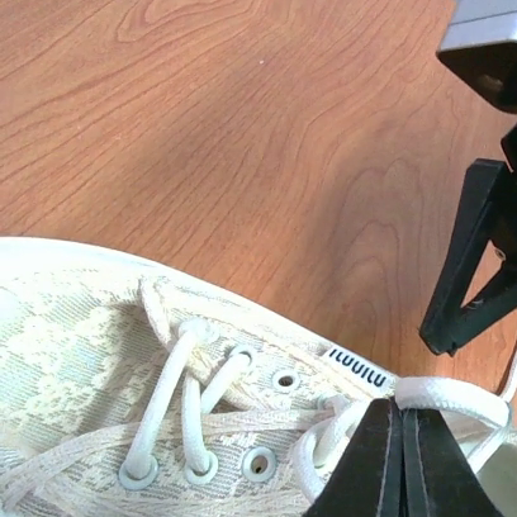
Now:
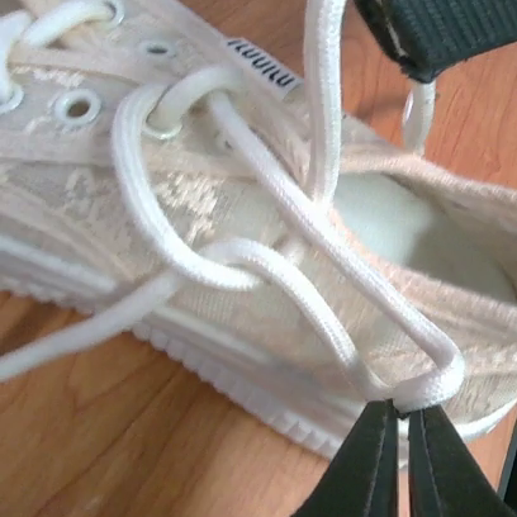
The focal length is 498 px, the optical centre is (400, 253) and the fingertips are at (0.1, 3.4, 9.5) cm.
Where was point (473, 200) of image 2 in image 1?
out of view
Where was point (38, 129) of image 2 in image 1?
[238, 492]
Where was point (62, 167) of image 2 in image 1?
out of view
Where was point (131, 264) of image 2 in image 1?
out of view
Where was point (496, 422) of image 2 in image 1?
out of view
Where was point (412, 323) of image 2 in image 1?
out of view
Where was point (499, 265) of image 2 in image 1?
out of view
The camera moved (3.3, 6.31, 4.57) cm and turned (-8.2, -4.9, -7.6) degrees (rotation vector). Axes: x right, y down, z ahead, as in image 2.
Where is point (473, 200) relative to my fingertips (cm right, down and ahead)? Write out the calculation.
Match in image 1: out of view, so can't triangulate
Depth by eye ≈ 12.5 cm
Right of the camera = (x - centre x) * depth / focal length = (473 - 400) * 12.5 / 498 = 1.8 cm
Down from the camera = (y - centre y) * depth / focal length = (200 - 253) * 12.5 / 498 = -1.3 cm
Offset = (right, down, depth) - fingertips = (1.8, -1.3, 12.5) - (0.1, 3.4, 9.5) = (1.7, -4.7, 3.0) cm
Is that point where the fingertips would close? no
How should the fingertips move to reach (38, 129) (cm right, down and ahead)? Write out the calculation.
Match in image 1: (238, 492)
Lens distortion: small
With the camera's turn undone = (238, 492) rotated by (8.2, 4.9, 7.6) degrees = (268, 386)
Disparity in y = 386 - 129 = 257 px
Pixels from centre = 386 - 253 = 133 px
Depth = (focal length * move down - pixels from centre * move ahead) / disparity = (498 * 6.31 - 133 * 4.57) / 257 = (3142.38 - 607.81) / 257 = 2534.57 / 257 = 9.9 cm
Right of the camera ≈ -7.3 cm
Down from the camera ≈ -2.5 cm
Offset = (right, down, depth) - fingertips = (-7.3, -2.5, 9.9) - (0.1, 3.4, 9.5) = (-7.4, -5.9, 0.4) cm
Is that point where the fingertips would close? no
